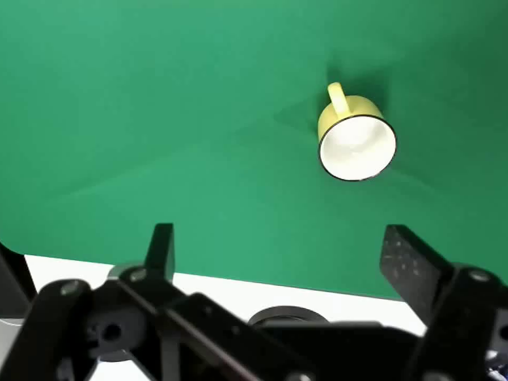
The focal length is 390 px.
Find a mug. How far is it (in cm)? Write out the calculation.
Position in the image: (356, 145)
Edges: (344, 180), (367, 98)
Apparent size = sqrt((367 - 344)^2 + (180 - 98)^2) = 85 px
Physical size ≈ 11.3 cm
Depth = focal length * physical size / apparent size = 390 * 11.3 / 85 = 51.8 cm
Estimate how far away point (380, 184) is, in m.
0.618
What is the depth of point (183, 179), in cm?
67.1
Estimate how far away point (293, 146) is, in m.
0.603
